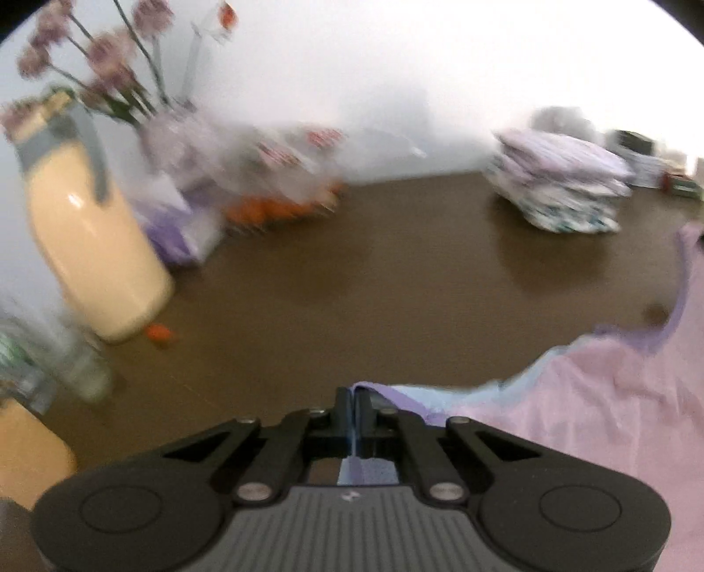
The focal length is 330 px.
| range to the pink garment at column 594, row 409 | 16.4 cm. |
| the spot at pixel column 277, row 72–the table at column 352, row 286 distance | 41.2 cm. |
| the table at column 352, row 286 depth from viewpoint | 32.0 cm. |
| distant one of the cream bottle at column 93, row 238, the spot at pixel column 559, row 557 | The cream bottle at column 93, row 238. |
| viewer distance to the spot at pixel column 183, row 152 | 41.1 cm. |
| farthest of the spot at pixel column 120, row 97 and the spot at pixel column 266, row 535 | The spot at pixel column 120, row 97. |
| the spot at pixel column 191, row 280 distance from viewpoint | 41.0 cm. |
